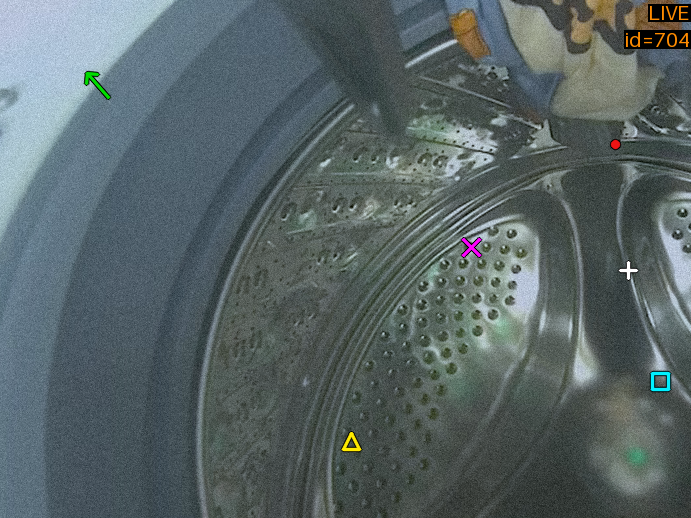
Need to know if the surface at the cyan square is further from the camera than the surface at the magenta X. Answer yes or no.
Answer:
No
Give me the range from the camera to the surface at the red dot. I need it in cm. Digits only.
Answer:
50.6
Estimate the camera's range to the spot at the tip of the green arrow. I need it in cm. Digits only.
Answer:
23.6
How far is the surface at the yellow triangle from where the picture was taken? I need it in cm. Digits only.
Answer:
51.7
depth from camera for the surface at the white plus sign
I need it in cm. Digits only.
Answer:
48.1
